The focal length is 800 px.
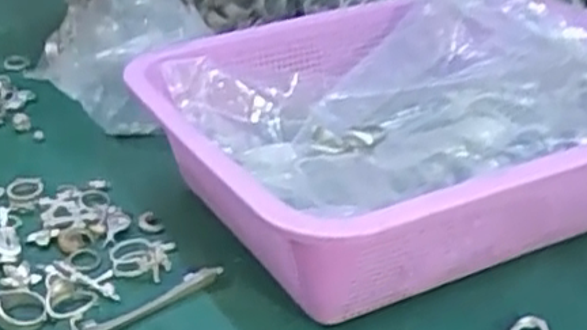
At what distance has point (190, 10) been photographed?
0.572m

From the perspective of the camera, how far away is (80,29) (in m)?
0.623

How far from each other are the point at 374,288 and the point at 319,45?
210 mm

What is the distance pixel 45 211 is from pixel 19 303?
0.294 feet

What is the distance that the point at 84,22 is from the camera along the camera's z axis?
60.7cm

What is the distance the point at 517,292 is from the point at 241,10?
312 millimetres

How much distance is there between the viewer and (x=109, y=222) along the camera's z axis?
18.21 inches

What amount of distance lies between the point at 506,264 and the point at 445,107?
0.109 m

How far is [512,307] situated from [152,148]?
0.871 ft

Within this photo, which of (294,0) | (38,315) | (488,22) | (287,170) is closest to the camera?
(38,315)

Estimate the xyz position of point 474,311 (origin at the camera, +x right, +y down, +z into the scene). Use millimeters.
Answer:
(88, 72, 406)

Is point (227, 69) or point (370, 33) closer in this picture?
point (227, 69)

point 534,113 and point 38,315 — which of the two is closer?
point 38,315

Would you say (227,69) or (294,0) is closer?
(227,69)

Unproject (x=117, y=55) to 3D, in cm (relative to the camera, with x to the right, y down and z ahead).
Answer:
(-12.0, -7.5, 54.1)

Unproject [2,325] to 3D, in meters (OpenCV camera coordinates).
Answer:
(-0.145, 0.080, 0.382)

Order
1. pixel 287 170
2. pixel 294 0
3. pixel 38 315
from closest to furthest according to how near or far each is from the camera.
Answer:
pixel 38 315, pixel 287 170, pixel 294 0

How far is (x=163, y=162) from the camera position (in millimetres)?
541

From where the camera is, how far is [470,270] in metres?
0.424

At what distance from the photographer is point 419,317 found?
40.4 centimetres

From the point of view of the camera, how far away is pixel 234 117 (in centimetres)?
48.9

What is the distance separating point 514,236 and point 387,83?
0.137m

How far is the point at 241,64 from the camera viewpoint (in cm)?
50.6
